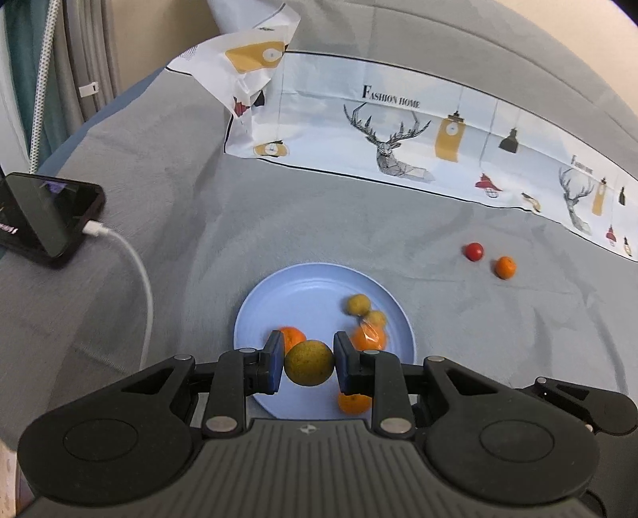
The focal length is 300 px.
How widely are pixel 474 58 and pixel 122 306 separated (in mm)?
700

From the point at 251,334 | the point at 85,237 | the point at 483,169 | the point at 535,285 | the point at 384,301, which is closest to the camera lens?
the point at 85,237

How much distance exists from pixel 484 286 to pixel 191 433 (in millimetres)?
450

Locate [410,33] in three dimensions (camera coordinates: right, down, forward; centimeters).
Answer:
(19.0, -44.6, 41.3)

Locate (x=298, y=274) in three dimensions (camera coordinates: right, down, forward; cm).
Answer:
(-1.4, 0.8, 33.9)

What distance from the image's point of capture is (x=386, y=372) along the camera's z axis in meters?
0.09

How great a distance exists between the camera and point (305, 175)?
0.48 metres

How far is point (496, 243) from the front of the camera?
0.46m

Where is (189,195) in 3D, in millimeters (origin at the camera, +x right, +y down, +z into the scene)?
(-129, -75, 290)

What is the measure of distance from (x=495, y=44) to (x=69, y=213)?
0.74m

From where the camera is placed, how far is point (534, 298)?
39.6 centimetres

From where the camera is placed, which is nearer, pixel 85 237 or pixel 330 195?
pixel 85 237

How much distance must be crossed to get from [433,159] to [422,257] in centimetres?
28.7

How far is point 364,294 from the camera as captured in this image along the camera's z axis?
344mm

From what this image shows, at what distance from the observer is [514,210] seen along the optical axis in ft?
1.70

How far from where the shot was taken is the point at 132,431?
0.05 metres

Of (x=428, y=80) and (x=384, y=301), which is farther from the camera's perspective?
(x=428, y=80)

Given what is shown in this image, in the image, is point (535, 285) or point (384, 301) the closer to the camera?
point (384, 301)

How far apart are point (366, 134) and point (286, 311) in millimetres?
430

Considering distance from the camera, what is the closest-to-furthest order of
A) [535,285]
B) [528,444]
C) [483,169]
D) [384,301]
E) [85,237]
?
[528,444], [85,237], [384,301], [535,285], [483,169]

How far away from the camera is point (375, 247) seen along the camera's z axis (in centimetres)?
41.1

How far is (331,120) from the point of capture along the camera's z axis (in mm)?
551

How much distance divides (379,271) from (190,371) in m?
0.33
